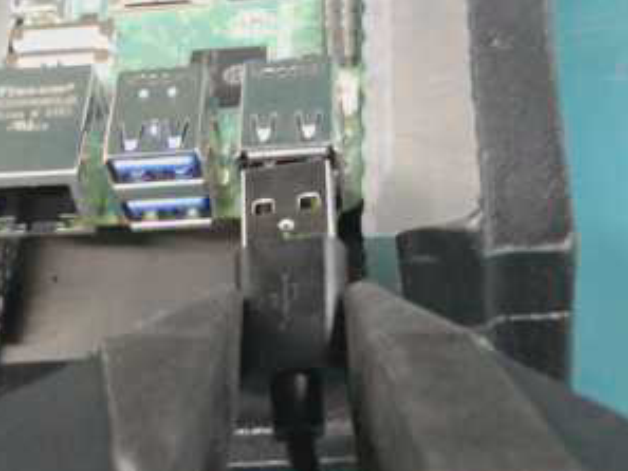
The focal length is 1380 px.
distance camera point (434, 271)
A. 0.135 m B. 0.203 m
B
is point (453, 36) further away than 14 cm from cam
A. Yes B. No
A
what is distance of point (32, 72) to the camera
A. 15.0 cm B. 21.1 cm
B
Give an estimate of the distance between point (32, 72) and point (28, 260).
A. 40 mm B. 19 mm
A
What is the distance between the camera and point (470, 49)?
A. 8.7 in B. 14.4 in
A
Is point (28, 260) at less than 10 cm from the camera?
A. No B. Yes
A
